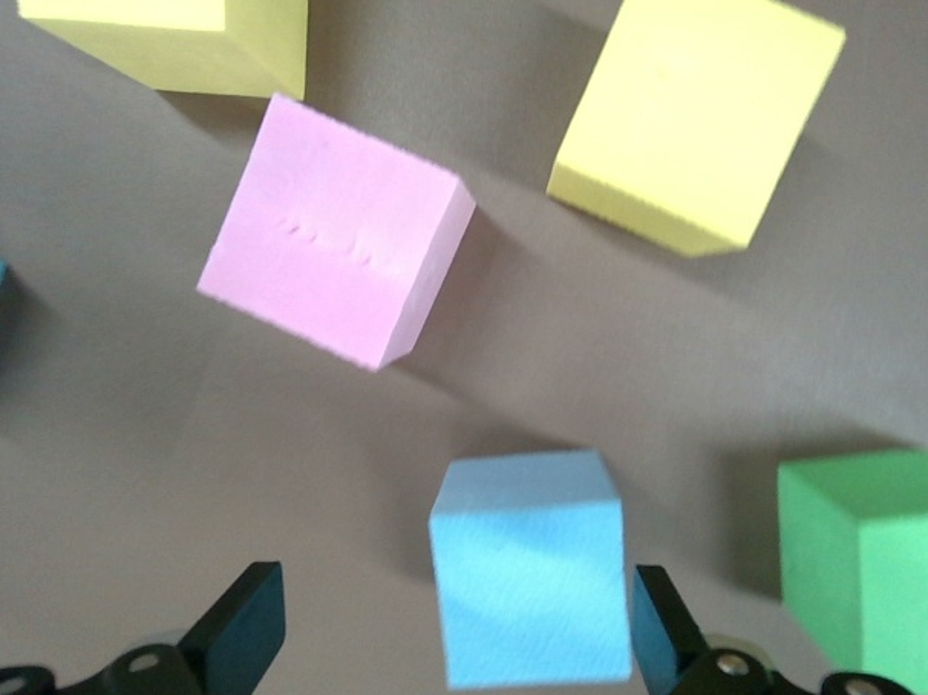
> Does reaching the green block seen at (888, 568) mean moving the hand left or right? Use a full sentence.
To reach the green block seen at (888, 568), the hand has to go right.
> vertical offset of the pink block seen at (339, 230) from the tool axis in the gripper's frame? A rough figure will do. Use a full sentence.
According to the wrist camera, the pink block seen at (339, 230) sits relative to the claw's center line at 103 mm up.
> quick check: the light blue block seen at (532, 568) left or right of the tool tip
Use a full sentence.
Relative to the end effector, the light blue block seen at (532, 568) falls on the right.
> In order to align with the pink block seen at (339, 230), should the arm translate left or right? Use a full sentence.
Relative to the gripper, the pink block seen at (339, 230) is on the left.
